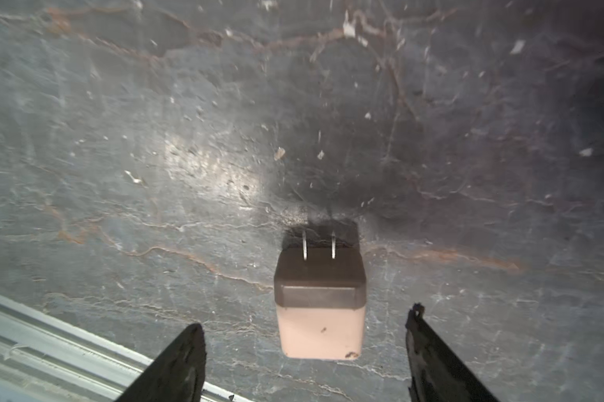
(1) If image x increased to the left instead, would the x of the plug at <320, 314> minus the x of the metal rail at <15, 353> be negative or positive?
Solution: negative
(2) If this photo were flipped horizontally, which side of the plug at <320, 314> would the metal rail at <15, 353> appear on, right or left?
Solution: right
